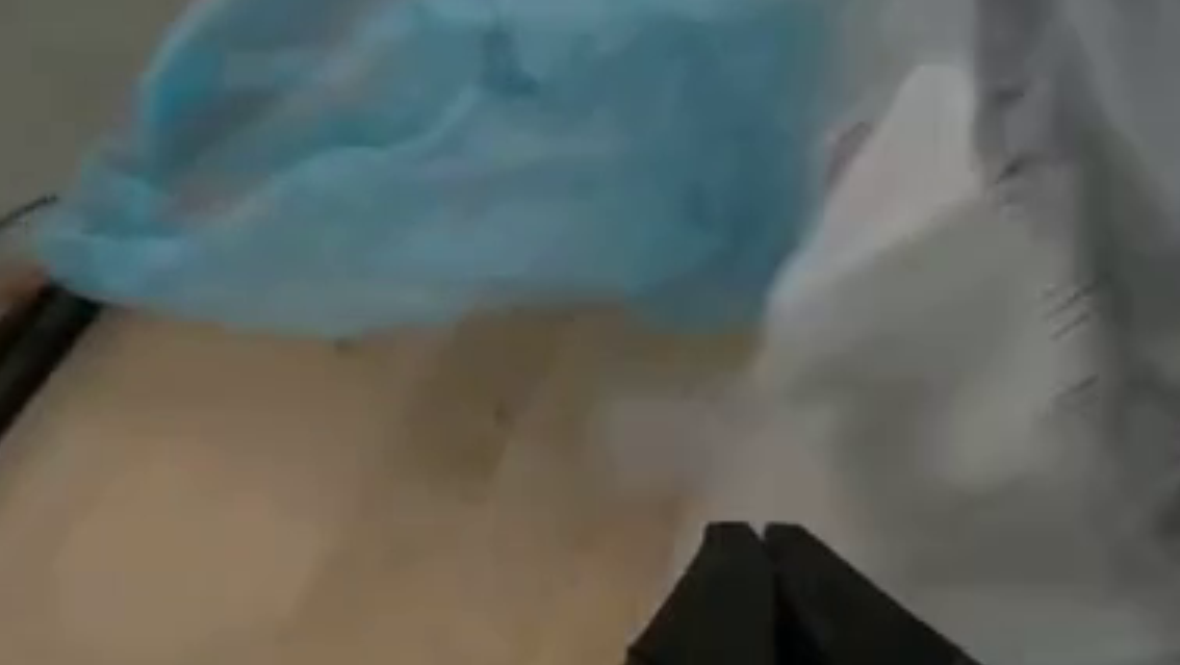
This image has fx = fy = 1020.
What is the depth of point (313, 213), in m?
0.299
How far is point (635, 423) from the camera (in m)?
0.424
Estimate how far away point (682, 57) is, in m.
0.299
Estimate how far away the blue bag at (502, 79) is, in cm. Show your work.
True size ≈ 20.6 cm
Edge pixels: (145, 79), (816, 79)
Size in pixels = 816 − 145 = 671 px
Depth = focal length × true size ÷ size in pixels = 1020 × 20.6 ÷ 671 = 31.3 cm
